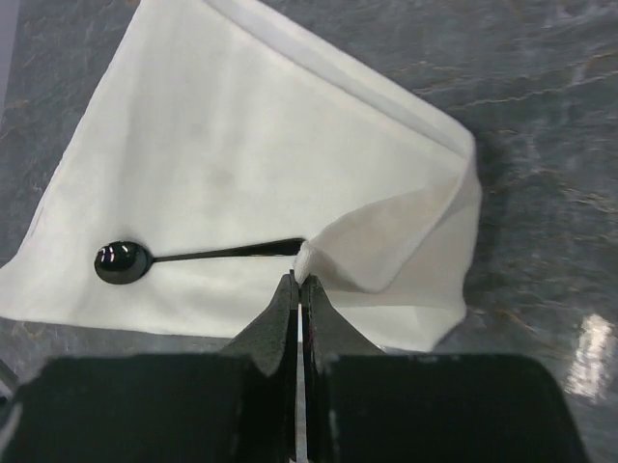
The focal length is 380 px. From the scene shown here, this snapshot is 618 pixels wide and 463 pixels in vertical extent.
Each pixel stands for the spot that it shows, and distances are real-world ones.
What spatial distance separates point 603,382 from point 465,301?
0.213 feet

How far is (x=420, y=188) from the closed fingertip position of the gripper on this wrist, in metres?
0.100

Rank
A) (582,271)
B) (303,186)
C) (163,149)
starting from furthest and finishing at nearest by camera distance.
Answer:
(163,149) > (303,186) > (582,271)

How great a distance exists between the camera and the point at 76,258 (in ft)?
1.277

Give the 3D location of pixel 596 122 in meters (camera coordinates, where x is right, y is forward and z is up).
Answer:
(0.133, 0.171, 0.051)

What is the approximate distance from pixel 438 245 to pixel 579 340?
7.5cm

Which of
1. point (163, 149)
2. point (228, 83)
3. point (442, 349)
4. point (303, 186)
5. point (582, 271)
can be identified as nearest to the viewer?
point (582, 271)

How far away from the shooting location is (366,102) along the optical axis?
230 mm

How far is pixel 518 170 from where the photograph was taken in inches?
7.35

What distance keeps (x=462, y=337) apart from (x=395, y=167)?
10.0cm

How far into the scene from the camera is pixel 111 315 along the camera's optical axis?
347 millimetres

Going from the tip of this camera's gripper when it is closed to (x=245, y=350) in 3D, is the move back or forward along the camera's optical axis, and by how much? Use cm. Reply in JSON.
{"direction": "back", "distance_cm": 7.0}

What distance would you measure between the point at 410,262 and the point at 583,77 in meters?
0.118

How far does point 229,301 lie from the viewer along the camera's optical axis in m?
0.279

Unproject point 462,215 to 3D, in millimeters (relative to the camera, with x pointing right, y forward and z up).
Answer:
(78, 190, 9)

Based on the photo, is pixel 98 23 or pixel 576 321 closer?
pixel 576 321

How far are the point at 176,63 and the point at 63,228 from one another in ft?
0.732

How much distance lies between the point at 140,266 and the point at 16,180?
0.289 m

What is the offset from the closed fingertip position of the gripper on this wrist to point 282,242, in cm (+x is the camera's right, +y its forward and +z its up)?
(-1.5, 10.7, 1.4)

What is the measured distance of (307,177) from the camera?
0.249m

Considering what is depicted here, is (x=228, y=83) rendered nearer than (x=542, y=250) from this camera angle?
No

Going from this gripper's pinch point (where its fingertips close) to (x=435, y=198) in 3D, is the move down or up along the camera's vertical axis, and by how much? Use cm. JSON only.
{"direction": "up", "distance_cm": 3.9}

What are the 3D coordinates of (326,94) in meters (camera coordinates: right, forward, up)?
(0.013, 0.244, 0.090)

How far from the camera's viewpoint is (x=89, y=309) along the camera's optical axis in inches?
14.38

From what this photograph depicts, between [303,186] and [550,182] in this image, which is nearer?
[550,182]

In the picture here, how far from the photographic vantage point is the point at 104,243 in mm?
364

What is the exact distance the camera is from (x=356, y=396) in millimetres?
32
